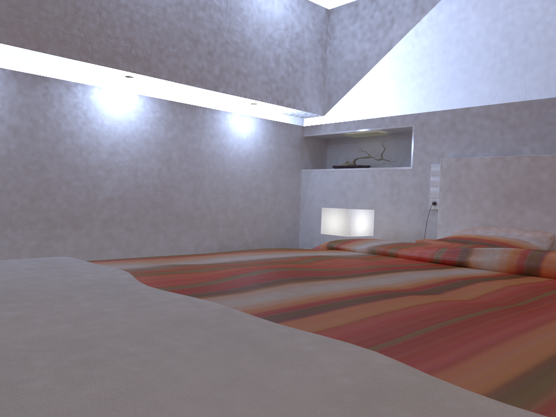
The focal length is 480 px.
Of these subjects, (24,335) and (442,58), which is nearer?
(24,335)

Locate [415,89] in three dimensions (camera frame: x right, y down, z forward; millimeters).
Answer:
(915, -795, 3213)

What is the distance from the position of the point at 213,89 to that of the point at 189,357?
268 cm

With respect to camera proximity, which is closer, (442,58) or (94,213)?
(94,213)

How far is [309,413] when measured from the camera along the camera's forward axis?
43 cm

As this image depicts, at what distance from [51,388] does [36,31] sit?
7.70 feet

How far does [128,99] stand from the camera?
9.57 feet

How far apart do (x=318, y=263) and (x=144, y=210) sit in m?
1.70

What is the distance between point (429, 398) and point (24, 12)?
100 inches

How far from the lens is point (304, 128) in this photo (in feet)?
13.0

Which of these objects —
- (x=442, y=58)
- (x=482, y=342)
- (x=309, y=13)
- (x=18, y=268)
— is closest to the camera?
(x=482, y=342)

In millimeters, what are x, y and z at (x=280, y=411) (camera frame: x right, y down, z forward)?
(3, 182, 432)

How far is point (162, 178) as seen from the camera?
10.2 feet

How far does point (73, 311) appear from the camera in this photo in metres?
0.76

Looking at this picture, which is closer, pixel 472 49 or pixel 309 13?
pixel 472 49

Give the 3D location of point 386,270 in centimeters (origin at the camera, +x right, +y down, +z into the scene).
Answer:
(34, 19, 151)

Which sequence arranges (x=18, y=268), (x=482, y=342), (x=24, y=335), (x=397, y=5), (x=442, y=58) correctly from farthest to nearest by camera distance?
(x=397, y=5)
(x=442, y=58)
(x=18, y=268)
(x=482, y=342)
(x=24, y=335)

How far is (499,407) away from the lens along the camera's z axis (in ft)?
1.51

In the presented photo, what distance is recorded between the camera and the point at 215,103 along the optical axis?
3.35 metres

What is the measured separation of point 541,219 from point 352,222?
1.02m

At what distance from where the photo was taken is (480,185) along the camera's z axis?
2.78 metres

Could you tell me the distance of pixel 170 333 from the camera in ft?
2.21

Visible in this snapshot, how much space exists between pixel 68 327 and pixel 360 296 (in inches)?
23.7
